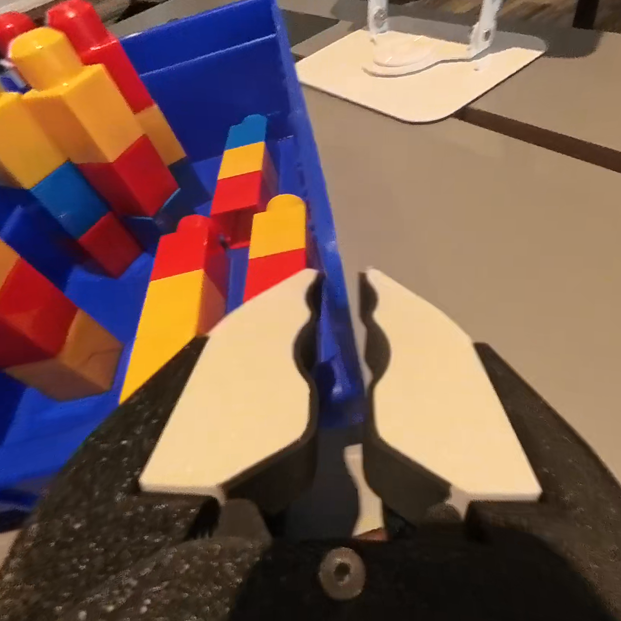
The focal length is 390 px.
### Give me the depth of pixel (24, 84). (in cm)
26.3 centimeters from the camera.

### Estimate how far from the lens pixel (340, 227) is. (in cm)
It's roughly 26.2 centimeters from the lens.

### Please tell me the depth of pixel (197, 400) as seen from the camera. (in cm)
The camera is 7.9 centimeters from pixel (197, 400).

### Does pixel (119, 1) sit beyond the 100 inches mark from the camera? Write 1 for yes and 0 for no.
1

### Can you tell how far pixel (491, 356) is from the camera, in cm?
8.5 centimeters.

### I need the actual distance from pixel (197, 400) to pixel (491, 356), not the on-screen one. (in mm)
My estimate is 63 millimeters.

